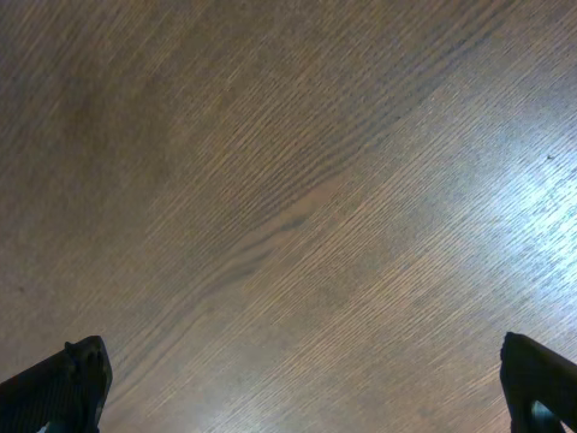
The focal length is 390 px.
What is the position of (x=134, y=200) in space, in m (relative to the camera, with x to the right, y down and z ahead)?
(-0.105, -0.011, 0.267)

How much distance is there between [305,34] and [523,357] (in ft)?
0.682

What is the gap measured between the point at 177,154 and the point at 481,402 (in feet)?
0.953

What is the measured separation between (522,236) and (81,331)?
0.326m

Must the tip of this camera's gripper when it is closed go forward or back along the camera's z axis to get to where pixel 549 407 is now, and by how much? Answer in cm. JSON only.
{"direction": "back", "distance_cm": 2.4}

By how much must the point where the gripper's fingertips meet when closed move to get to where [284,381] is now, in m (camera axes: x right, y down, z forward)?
(-0.005, 0.093, 0.205)

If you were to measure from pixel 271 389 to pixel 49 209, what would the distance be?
8.20 inches

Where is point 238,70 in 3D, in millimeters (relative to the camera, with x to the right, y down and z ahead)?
(-30, -90, 239)

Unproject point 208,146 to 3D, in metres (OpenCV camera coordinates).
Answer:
(-0.052, -0.046, 0.253)

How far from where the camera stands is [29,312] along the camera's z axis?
0.297 meters

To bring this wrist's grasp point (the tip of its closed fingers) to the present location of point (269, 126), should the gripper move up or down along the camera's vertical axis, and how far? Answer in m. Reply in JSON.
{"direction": "up", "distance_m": 0.091}

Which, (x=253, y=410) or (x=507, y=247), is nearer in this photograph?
(x=507, y=247)

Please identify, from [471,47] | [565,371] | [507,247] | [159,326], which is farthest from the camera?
[159,326]

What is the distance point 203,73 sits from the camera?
24.1 cm

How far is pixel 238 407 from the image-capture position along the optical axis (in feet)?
1.016

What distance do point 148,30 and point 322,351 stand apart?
24.7cm

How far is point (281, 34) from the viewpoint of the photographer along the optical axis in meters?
0.232

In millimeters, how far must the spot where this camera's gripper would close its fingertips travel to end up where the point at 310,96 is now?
182

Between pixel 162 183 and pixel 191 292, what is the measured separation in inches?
3.21

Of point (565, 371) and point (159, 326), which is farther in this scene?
point (159, 326)

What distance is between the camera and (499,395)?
0.294 m

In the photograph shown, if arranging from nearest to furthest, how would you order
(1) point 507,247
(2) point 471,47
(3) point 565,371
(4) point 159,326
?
(3) point 565,371 < (2) point 471,47 < (1) point 507,247 < (4) point 159,326

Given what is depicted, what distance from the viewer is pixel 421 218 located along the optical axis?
258 millimetres

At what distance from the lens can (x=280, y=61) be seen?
9.29 inches

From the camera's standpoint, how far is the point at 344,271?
272 millimetres

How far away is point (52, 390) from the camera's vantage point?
0.078 m
